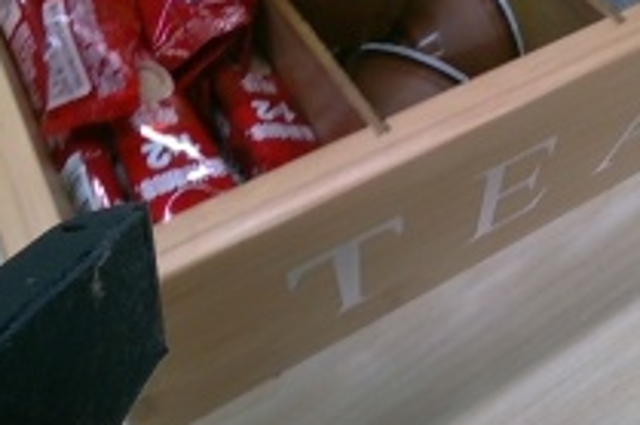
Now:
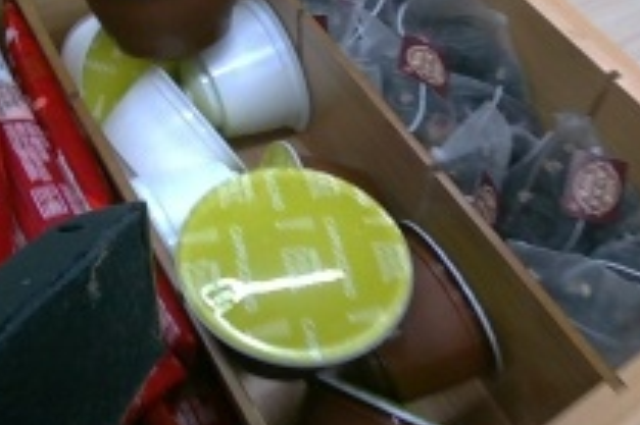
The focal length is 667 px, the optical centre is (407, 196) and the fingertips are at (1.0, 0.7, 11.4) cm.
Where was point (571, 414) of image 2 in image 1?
[574, 35]
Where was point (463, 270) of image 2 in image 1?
out of view
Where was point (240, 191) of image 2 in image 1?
out of view
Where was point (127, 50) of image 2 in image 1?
out of view
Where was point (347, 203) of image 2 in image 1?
out of view
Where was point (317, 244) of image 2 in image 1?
out of view
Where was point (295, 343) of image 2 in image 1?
out of view
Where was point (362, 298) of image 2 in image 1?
out of view
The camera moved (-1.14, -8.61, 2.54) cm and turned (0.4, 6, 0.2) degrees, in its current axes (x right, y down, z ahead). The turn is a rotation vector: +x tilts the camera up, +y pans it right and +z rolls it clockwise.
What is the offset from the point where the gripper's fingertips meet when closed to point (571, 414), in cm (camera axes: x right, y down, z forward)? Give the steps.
Match in image 1: (574, 35)
Lens distortion: small
Without the rotation = (574, 35) rotated by (-0.4, -6, -0.2) degrees = (501, 43)
Shift in y = 43 - 414 = -371 px
Pixels from centre = 43 - 196 = -153 px
Depth = (focal length · move down - pixels from centre · move ahead) / shift = (667 · (-8.61) - (-153) · 2.54) / (-371) = (-5742.87 - (-388.62)) / (-371) = -5354.25 / (-371) = 14.4 cm
Right of the camera = (x - centre x) · depth / focal length = (571 - 407) · 14.4 / 667 = 3.5 cm
Down from the camera = (y - centre y) · depth / focal length = (414 - 196) · 14.4 / 667 = 4.7 cm
Offset = (right, down, depth) - fingertips = (3.5, 4.7, 14.4) - (1.0, 0.7, 11.4) = (2.5, 4.0, 3.0) cm
Between the fingers? no
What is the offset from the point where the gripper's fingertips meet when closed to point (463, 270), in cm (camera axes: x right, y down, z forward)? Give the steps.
Match in image 1: out of view, so can't triangulate
Depth ≈ 18.5 cm
Right of the camera = (x - centre x) · depth / focal length = (463 - 407) · 18.5 / 667 = 1.6 cm
Down from the camera = (y - centre y) · depth / focal length = (270 - 196) · 18.5 / 667 = 2.1 cm
Offset = (right, down, depth) - fingertips = (1.6, 2.1, 18.5) - (1.0, 0.7, 11.4) = (0.6, 1.4, 7.1) cm
Between the fingers? no
